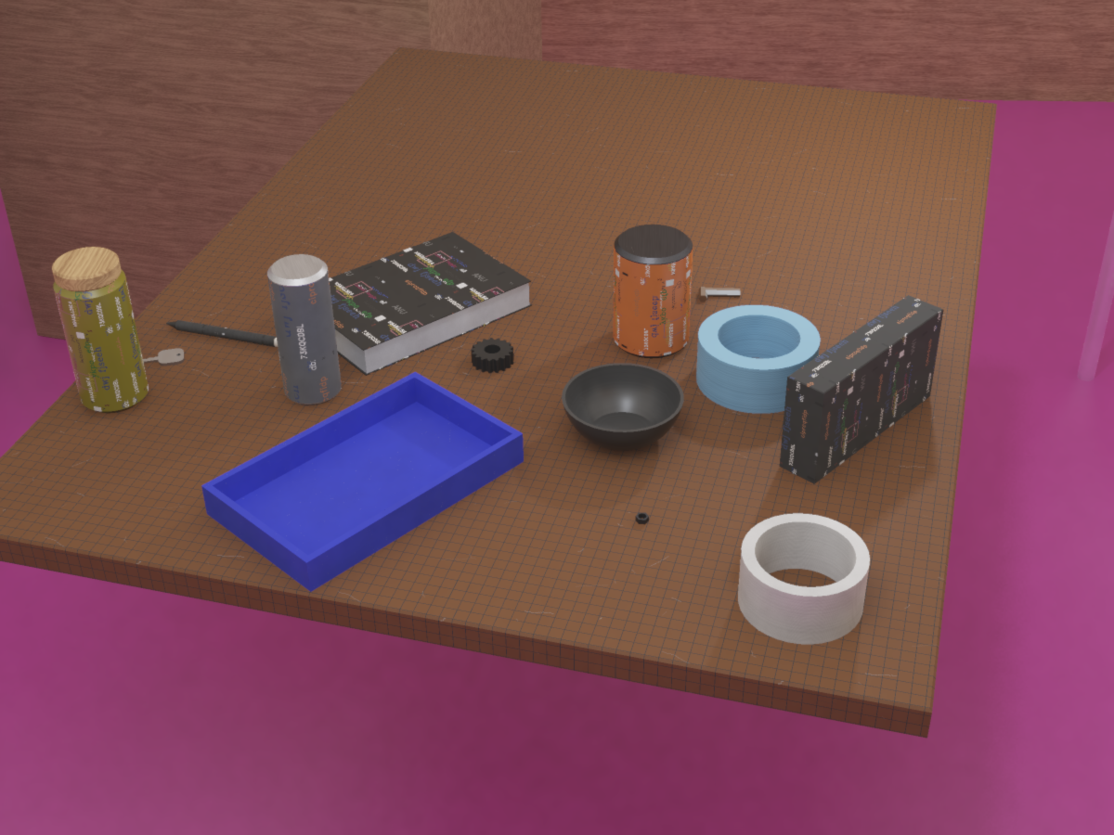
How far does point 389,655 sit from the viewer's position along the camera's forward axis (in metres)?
2.020

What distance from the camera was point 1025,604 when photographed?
2083 mm

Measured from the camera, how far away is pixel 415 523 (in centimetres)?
123.7

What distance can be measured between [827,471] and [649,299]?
0.243 metres

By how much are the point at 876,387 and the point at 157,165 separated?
1493 mm

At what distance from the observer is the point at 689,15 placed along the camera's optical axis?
3.414 m

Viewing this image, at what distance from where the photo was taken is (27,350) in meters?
2.659

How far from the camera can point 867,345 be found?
1281 millimetres

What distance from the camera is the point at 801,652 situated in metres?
1.114

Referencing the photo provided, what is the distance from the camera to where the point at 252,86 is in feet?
7.468

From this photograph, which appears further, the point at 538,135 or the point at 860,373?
the point at 538,135

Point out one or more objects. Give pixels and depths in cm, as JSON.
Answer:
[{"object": "bowl", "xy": [622, 404], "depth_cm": 136.4}, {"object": "can", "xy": [304, 328], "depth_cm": 133.4}]

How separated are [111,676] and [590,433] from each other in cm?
99.6

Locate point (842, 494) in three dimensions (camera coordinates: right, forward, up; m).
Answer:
(0.241, 1.266, -0.065)

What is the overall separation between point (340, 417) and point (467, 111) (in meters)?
0.723

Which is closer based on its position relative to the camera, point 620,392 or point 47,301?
point 620,392

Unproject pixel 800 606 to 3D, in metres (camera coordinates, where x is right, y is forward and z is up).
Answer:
(0.179, 1.100, -0.138)
